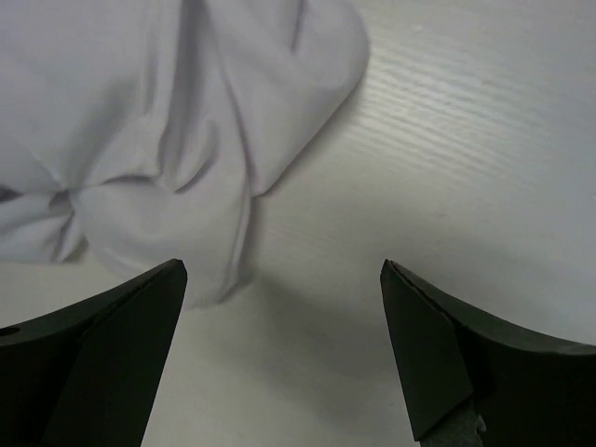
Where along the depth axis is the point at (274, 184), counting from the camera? approx. 21.0 cm
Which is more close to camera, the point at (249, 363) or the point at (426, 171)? the point at (426, 171)
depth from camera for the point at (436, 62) approx. 18.0 cm
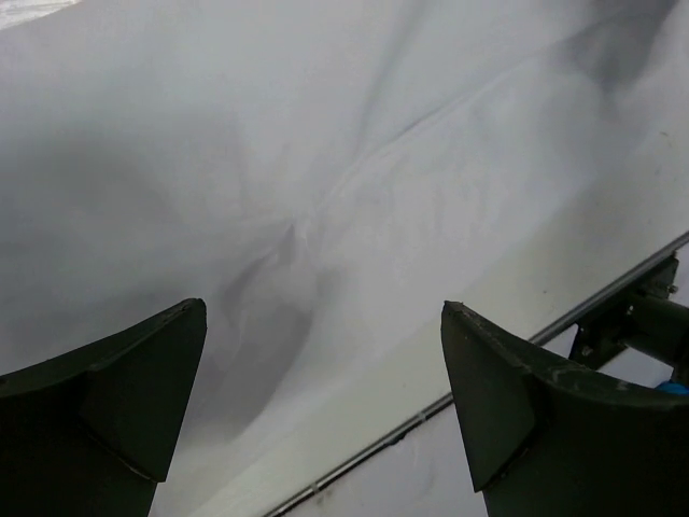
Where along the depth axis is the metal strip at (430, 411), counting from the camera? approx. 32.6 cm
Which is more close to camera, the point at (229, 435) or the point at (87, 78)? the point at (87, 78)
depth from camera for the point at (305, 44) approx. 17.5 cm
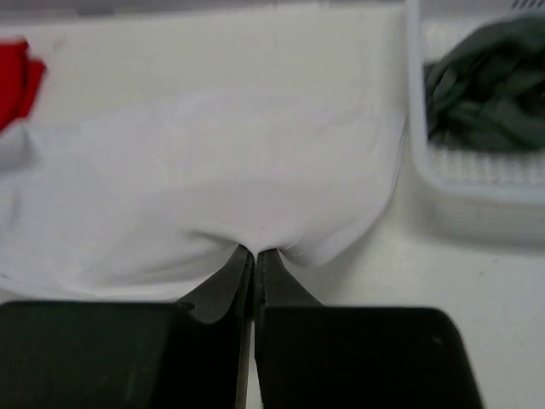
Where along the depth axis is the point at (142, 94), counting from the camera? approx. 50.7 cm
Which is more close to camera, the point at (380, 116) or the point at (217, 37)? the point at (380, 116)
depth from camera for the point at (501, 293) approx. 34.7 cm
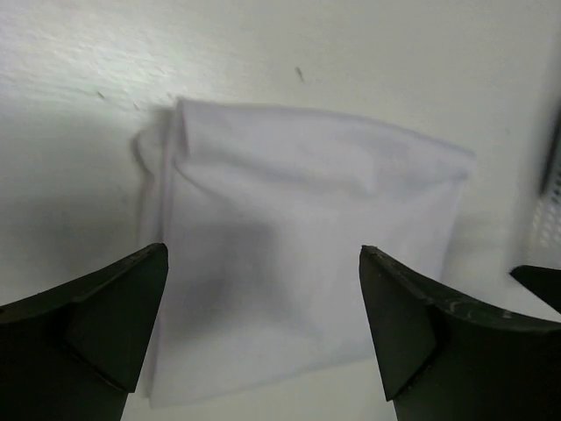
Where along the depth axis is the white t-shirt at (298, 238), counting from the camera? approx. 26.6 cm
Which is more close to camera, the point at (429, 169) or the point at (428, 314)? the point at (428, 314)
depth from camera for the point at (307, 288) approx. 28.4 cm
